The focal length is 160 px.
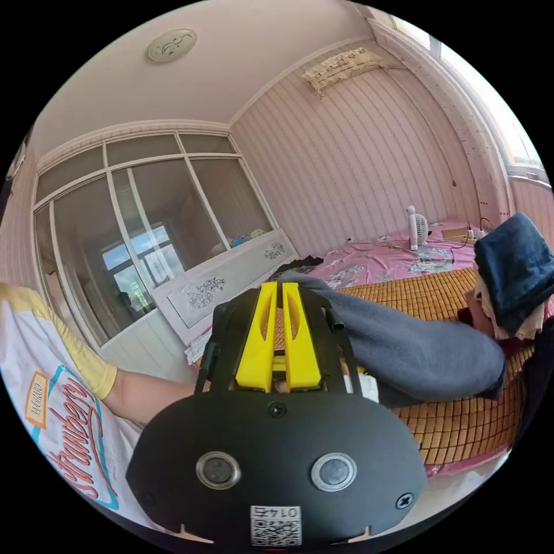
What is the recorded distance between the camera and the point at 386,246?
51.49 inches

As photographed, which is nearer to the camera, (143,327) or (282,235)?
(143,327)

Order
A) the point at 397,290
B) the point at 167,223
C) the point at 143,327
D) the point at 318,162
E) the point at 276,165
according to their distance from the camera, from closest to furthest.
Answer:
the point at 397,290
the point at 143,327
the point at 167,223
the point at 318,162
the point at 276,165

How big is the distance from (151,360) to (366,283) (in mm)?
1840

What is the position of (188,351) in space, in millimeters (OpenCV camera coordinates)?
(-730, 585, 1172)

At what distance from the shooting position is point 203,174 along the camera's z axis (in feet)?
5.50

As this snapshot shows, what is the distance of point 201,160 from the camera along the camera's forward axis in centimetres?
161.6

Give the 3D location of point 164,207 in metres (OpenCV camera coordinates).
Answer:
(-1.162, -0.775, 1.362)

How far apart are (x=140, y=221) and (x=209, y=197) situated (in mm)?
896

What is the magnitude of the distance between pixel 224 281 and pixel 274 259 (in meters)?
0.78

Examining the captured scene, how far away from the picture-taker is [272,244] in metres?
2.18

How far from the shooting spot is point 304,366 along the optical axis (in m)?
0.06

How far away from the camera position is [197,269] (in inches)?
57.57

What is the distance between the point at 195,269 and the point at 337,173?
1.93m

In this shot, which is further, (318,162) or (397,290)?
(318,162)

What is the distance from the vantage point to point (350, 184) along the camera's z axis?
1599mm

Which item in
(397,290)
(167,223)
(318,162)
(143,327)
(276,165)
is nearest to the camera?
(397,290)

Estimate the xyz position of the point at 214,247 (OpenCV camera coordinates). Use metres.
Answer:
(-0.695, -0.388, 1.747)

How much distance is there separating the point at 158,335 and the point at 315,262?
1771 mm

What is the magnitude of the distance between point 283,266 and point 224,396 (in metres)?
1.91

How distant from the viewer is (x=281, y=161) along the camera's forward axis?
6.087 feet

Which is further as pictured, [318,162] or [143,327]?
[318,162]

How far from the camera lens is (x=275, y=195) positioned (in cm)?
219.1
